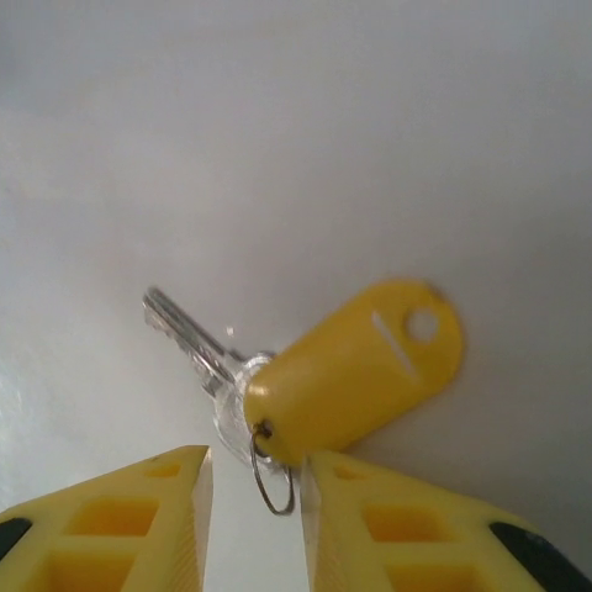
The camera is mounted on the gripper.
Is it true that the yellow plastic tag at (358, 368) is more than 10 millimetres off the gripper's pointing axis? yes
The yellow plastic tag at (358, 368) is the destination. Which way should the silver key at (189, 337) be pushed: left or right? right
